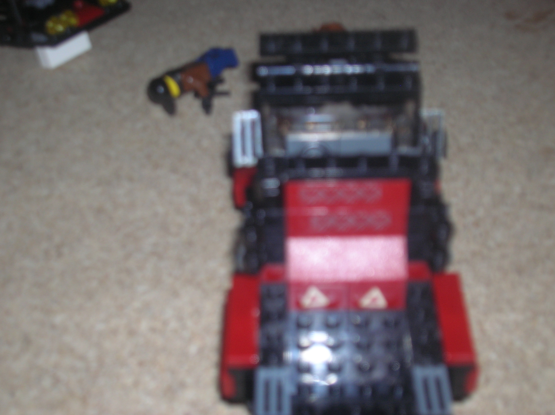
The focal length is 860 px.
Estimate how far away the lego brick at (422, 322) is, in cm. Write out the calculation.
Edges: (416, 281), (428, 364)
True size: about 2.3 cm
Size in pixels = sqrt((428 - 416)^2 + (364 - 281)^2) = 84 px
Distance from the camera = focal length * true size / size in pixels = 860 * 2.3 / 84 = 23.5 cm
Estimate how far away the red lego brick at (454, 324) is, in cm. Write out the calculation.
Edges: (446, 273), (461, 365)
True size: about 2.5 cm
Size in pixels = sqrt((461 - 446)^2 + (365 - 273)^2) = 93 px
Distance from the camera = focal length * true size / size in pixels = 860 * 2.5 / 93 = 23.1 cm
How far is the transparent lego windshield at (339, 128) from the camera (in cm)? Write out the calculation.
Edges: (262, 131), (419, 127)
True size: about 4.5 cm
Size in pixels = sqrt((419 - 262)^2 + (131 - 127)^2) = 157 px
Distance from the camera = focal length * true size / size in pixels = 860 * 4.5 / 157 = 24.6 cm
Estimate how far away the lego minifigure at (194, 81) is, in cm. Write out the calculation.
Edges: (149, 99), (235, 53)
True size: about 4.1 cm
Size in pixels = sqrt((235 - 149)^2 + (99 - 53)^2) = 98 px
Distance from the camera = focal length * true size / size in pixels = 860 * 4.1 / 98 = 36.0 cm
